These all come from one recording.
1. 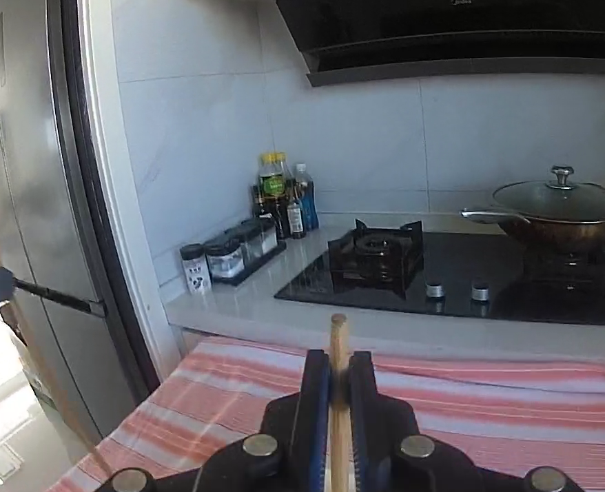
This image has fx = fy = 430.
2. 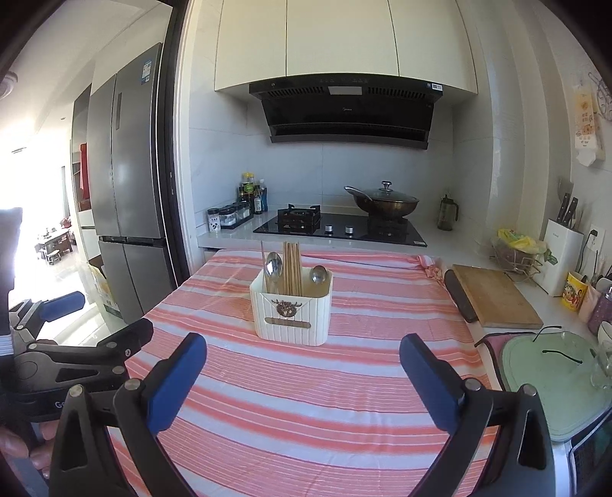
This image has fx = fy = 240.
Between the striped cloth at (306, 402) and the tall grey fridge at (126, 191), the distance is 1.29 m.
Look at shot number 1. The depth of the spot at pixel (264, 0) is 1.18 m.
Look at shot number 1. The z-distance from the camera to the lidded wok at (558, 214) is 0.67 m.
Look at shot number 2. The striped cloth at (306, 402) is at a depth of 0.36 m.
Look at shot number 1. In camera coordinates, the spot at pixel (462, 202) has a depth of 1.14 m.
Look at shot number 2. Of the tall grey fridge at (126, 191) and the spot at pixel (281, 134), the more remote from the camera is the spot at pixel (281, 134).
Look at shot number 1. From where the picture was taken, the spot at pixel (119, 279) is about 0.89 m away.
